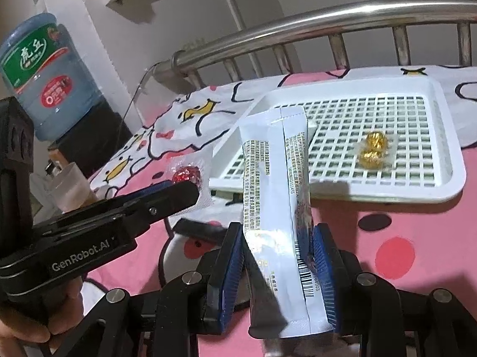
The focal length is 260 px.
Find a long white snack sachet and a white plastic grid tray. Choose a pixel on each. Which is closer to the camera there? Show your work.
Long white snack sachet: pixel (288, 306), depth ≈ 9.6 cm
White plastic grid tray: pixel (407, 107), depth ≈ 33.5 cm
Compare the depths: 9.6 < 33.5
Answer: long white snack sachet
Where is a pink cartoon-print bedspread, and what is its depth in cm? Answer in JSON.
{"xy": [467, 245], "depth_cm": 17.1}
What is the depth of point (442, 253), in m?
0.178
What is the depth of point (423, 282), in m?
0.167
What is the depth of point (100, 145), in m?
0.665
